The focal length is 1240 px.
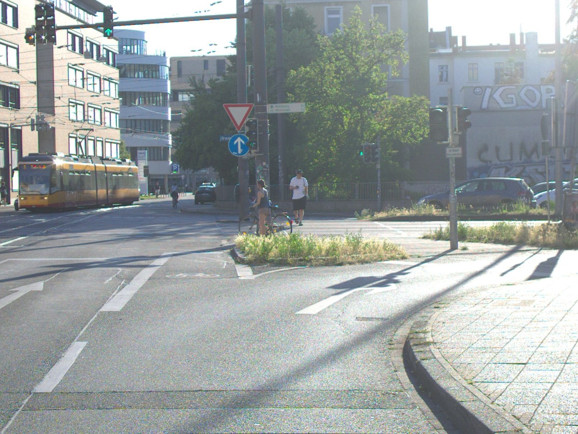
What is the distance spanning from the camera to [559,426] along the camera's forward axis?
7322 mm

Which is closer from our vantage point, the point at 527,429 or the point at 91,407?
the point at 527,429

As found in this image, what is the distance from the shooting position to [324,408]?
863cm

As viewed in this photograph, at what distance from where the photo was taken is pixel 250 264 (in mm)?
23241

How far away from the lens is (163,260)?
25.0 meters

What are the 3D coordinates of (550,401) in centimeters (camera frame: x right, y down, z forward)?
(174, 122, 826)

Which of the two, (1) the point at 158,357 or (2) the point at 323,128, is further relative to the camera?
(2) the point at 323,128

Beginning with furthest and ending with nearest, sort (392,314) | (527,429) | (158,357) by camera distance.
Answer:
(392,314), (158,357), (527,429)

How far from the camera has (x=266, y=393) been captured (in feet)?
30.1

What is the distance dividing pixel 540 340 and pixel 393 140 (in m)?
49.5

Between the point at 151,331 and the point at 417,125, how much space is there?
2177 inches

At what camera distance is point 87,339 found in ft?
40.6

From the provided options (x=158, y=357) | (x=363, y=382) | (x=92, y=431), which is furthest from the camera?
(x=158, y=357)

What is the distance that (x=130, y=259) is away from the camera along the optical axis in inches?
993

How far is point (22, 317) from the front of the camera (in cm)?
1442

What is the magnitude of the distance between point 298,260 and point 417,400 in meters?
14.0

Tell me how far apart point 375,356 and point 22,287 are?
330 inches

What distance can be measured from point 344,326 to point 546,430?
6.40 meters

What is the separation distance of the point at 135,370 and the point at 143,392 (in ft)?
3.67

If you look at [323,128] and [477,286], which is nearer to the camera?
[477,286]

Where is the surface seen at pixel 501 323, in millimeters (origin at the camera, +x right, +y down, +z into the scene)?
(2187, 1093, 12768)

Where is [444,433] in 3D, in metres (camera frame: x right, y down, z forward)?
(1.00, 1.37, 7.92)

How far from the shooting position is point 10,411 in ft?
27.9
